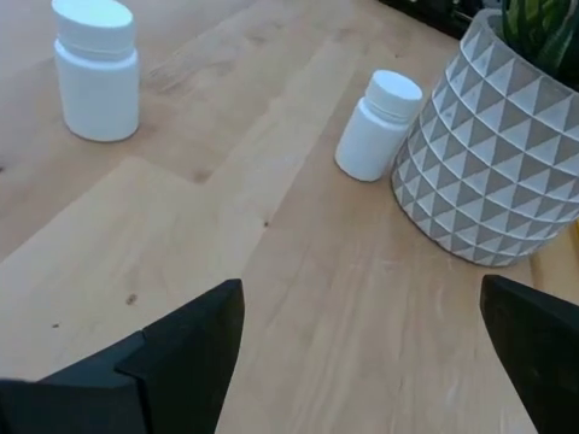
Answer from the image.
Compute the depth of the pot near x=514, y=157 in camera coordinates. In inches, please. 8.1
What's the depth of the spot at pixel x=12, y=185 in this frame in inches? 8.2
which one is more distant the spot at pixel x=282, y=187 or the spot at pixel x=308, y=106 spot at pixel x=308, y=106
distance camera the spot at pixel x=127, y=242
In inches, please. 8.0
